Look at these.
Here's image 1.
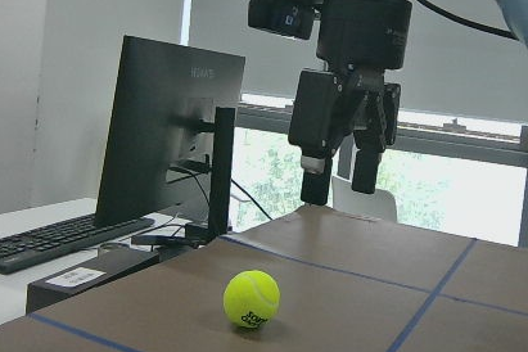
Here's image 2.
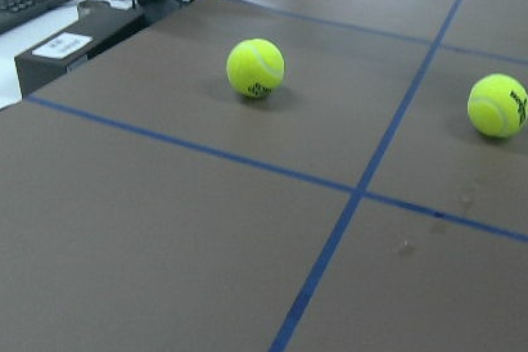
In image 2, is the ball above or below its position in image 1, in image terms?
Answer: above
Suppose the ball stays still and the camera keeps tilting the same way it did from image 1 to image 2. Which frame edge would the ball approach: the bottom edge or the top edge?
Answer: the top edge
